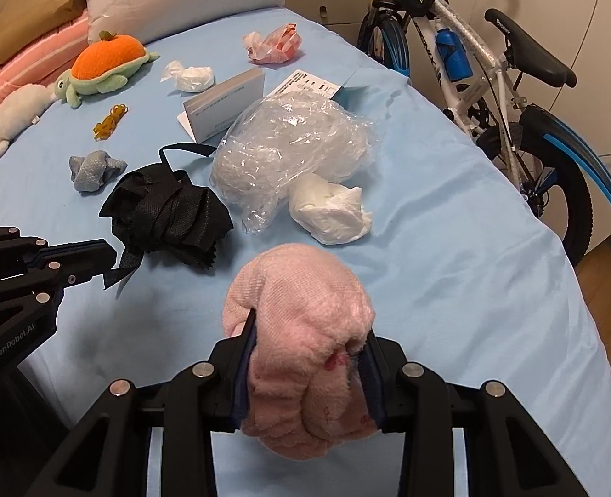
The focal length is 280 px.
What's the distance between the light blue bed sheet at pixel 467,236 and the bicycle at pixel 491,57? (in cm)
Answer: Around 55.4 cm
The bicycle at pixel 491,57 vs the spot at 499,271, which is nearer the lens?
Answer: The spot at 499,271
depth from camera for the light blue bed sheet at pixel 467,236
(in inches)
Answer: Around 8.6 in
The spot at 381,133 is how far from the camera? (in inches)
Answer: Around 11.2 in
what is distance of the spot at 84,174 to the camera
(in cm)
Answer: Around 23.3 cm
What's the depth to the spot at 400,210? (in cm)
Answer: Around 23.3 cm
